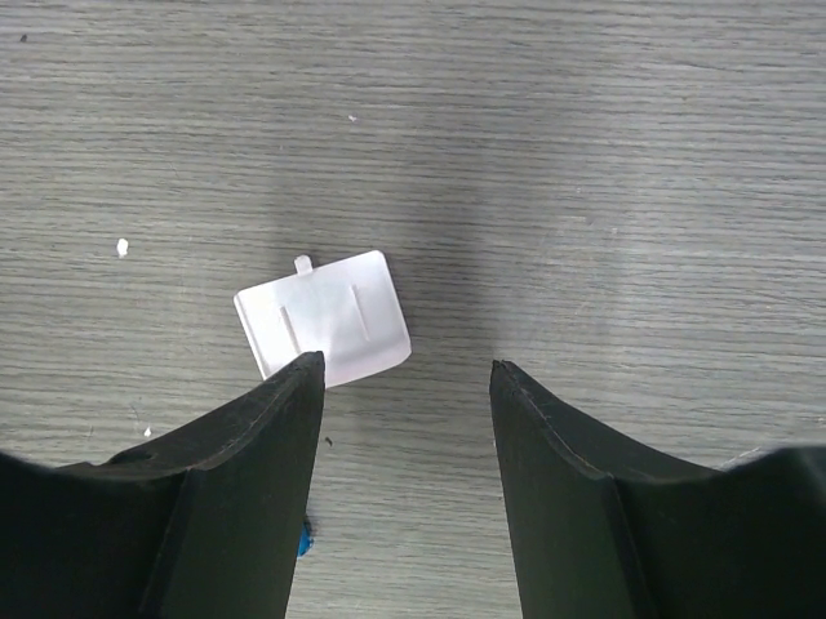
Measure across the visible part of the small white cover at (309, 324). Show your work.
True size ≈ 4.9 cm
Edges: (250, 346), (396, 294)
Apparent size = √((396 - 250)² + (346 - 294)²) = 155 px
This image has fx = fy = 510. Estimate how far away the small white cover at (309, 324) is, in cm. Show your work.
Depth = focal length × true size / apparent size = 510 × 4.9 / 155 = 16.1 cm
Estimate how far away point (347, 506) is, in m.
0.172
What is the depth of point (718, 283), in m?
0.152
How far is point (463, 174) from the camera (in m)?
0.148
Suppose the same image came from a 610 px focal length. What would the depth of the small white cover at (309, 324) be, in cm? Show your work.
Depth = focal length × true size / apparent size = 610 × 4.9 / 155 = 19.3 cm
